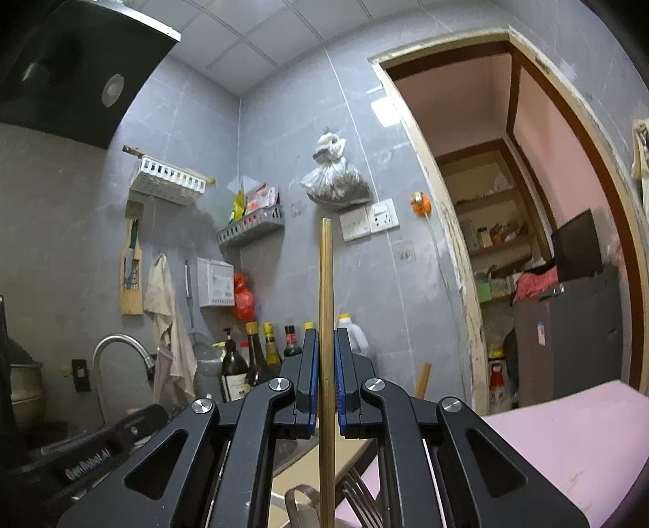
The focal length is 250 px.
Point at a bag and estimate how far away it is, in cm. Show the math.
Position in the image: (334, 184)
Endpoints: (304, 188), (352, 164)
Apparent span = √((352 − 304)² + (188 − 164)²) = 54 px
True span ≈ 15.9 cm
Depth = focal length × true span / apparent span = 250 × 15.9 / 54 = 73.6 cm
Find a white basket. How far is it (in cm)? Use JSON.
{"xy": [167, 182], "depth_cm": 61.6}
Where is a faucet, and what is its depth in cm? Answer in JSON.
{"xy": [116, 338], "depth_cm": 35.4}
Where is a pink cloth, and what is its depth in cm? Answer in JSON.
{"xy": [530, 284], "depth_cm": 118.9}
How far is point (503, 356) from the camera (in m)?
1.250
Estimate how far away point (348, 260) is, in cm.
73.5
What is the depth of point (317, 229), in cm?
80.0
